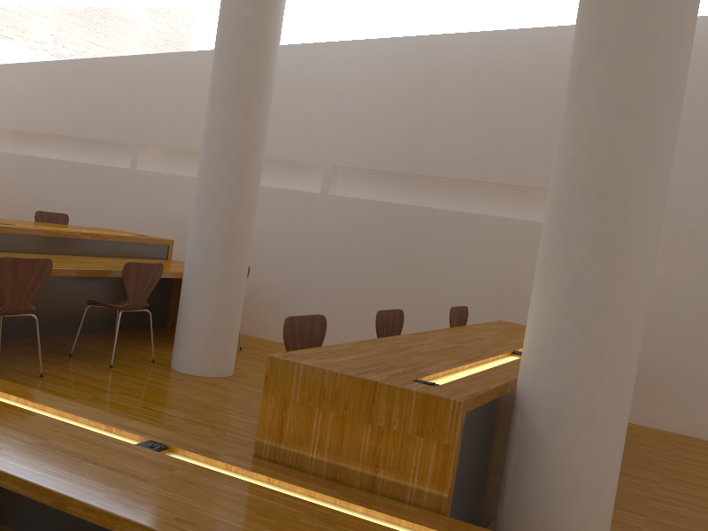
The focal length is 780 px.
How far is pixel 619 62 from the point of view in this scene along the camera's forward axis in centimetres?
277

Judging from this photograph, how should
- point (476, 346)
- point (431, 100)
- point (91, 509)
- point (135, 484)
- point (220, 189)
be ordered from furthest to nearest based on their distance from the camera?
point (431, 100)
point (220, 189)
point (476, 346)
point (135, 484)
point (91, 509)

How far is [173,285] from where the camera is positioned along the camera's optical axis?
6.98m

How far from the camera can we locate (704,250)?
559 centimetres

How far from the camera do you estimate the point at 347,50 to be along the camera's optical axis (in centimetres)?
687

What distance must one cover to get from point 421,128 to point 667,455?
318cm

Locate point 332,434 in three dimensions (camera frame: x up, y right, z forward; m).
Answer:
(-0.59, -0.08, 2.76)

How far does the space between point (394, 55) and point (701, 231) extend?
285 centimetres

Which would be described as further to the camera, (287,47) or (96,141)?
(96,141)

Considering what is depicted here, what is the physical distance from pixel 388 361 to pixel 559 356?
0.67 meters

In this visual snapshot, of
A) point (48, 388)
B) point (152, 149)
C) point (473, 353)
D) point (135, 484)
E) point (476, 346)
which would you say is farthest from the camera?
point (152, 149)

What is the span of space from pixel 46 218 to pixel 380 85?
3202 mm

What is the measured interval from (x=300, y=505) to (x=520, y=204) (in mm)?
4414

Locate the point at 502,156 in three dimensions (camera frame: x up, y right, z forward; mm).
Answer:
(869, 1179, 6249)

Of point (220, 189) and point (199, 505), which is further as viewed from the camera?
point (220, 189)

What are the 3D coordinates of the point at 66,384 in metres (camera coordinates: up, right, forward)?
(-0.68, -1.63, 4.45)

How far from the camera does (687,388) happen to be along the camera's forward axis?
5612 mm

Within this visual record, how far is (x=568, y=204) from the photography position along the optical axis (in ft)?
9.38

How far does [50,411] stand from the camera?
3.12 meters

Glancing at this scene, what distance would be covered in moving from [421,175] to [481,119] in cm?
68

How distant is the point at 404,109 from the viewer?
21.7ft

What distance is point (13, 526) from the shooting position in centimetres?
335

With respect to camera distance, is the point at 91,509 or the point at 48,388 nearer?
the point at 91,509
